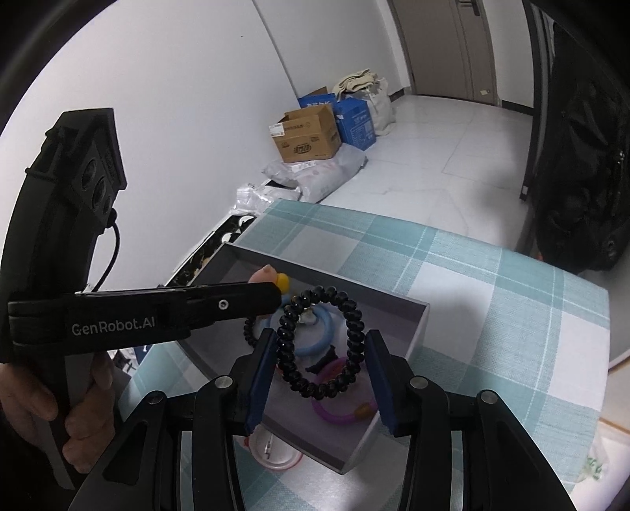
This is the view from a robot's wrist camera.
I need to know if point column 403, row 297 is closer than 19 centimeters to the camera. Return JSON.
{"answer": true}
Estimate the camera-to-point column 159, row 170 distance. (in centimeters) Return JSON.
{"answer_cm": 74.2}
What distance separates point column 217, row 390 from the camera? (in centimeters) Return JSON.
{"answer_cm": 6.8}
